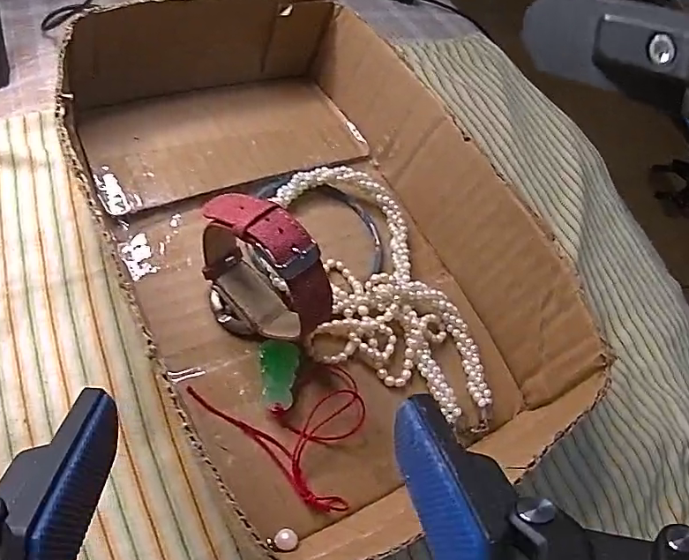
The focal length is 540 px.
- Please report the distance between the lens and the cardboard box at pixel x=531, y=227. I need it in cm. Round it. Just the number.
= 24
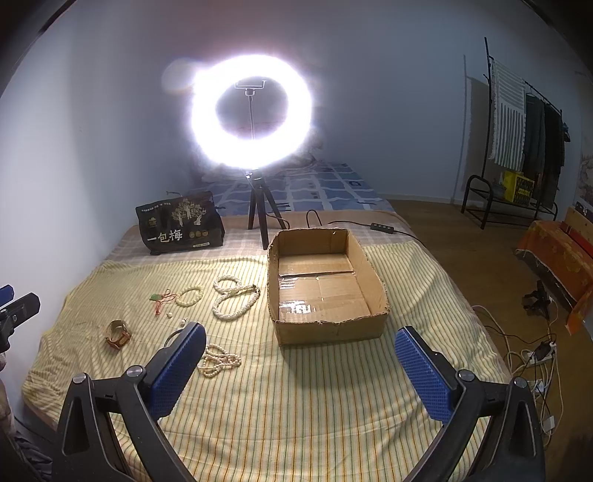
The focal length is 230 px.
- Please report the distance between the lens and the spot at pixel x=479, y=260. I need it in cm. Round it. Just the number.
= 105
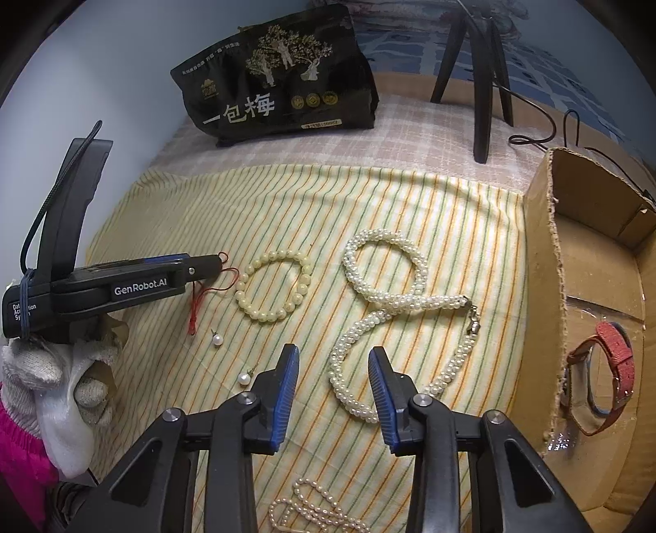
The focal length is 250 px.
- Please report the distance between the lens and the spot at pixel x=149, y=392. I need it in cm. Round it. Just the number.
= 17
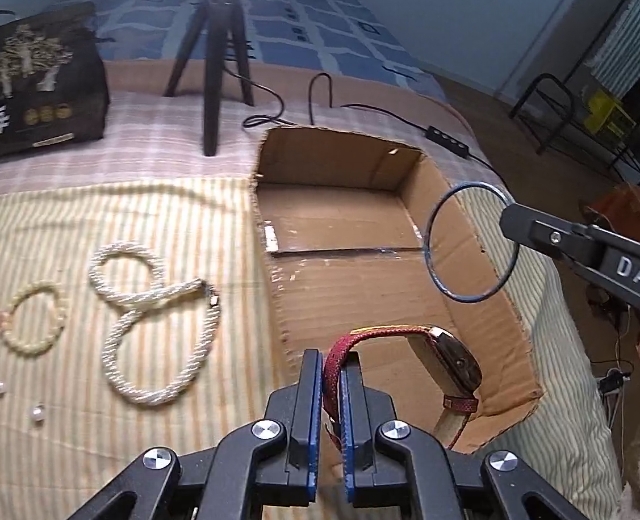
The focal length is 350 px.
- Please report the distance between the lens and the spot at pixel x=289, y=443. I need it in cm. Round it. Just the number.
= 7
